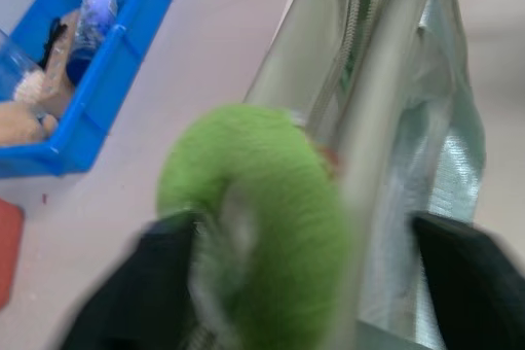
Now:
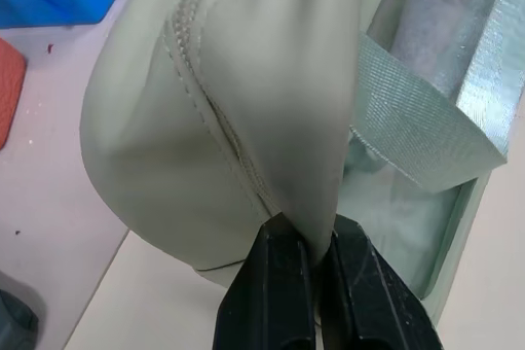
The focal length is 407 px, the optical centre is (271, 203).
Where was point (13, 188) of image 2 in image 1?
[18, 348]
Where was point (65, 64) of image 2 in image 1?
[60, 215]
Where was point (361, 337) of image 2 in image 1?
on the gripper
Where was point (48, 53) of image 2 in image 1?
[43, 203]
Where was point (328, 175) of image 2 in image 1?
moved
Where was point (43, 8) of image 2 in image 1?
[37, 166]
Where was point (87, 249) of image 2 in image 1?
out of view
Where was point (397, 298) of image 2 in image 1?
on the gripper
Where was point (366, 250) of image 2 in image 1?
on the gripper
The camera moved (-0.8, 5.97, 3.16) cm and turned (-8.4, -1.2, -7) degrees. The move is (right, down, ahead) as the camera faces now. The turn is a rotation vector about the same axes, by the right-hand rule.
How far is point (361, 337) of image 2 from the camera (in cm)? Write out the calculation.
Same point in image 1: it moves with the camera, so can't triangulate
Estimated depth ≈ 6.0 cm
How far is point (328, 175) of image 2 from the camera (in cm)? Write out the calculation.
Same point in image 1: it moved, so can't triangulate
Estimated depth ≈ 7.0 cm
